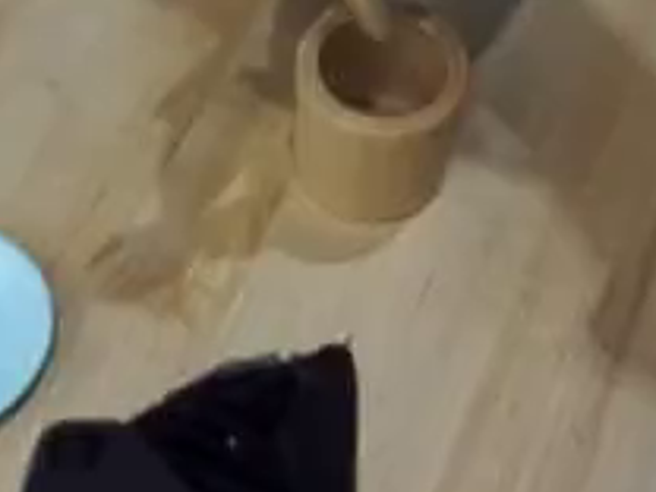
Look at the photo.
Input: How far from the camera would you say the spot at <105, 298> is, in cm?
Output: Roughly 40.4 cm.
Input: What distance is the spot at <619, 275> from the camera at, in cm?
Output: Roughly 41.7 cm.
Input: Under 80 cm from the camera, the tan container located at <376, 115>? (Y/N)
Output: Y.
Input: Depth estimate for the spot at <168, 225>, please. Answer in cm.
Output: Roughly 41.9 cm.
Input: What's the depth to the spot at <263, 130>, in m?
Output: Roughly 0.440 m.
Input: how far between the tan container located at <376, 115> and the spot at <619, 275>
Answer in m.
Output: Roughly 0.106 m.
